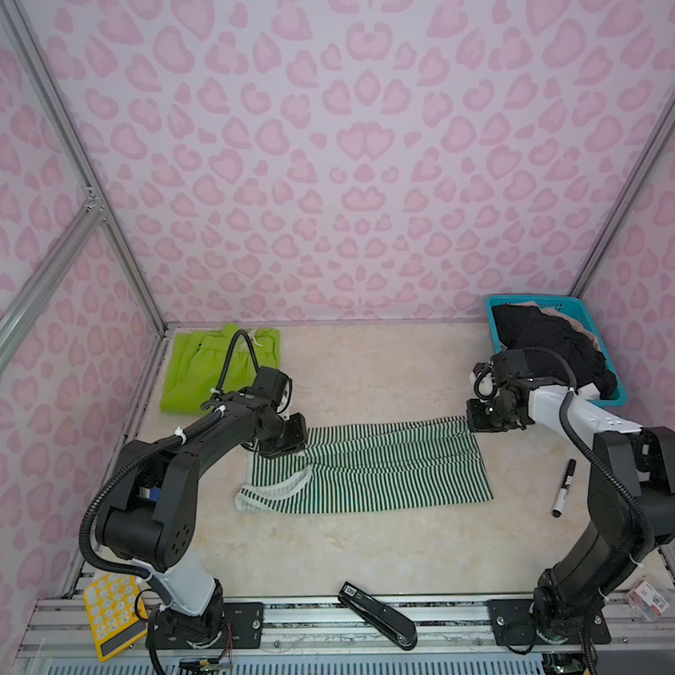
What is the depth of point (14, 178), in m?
0.74
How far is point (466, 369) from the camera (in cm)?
113.0
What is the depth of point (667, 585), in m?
0.78
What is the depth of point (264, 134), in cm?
87.5
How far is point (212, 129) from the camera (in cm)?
86.9
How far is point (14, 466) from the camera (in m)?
0.73
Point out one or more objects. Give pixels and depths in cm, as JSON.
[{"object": "teal plastic laundry basket", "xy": [575, 310], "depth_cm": 113.2}, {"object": "black stapler", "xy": [394, 626], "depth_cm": 69.8}, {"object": "black garment in basket", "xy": [586, 367], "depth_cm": 99.3}, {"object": "small white red box", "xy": [644, 601], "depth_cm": 75.3}, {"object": "pink garment in basket", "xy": [550, 310], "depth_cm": 114.7}]
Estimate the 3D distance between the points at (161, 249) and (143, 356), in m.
0.32
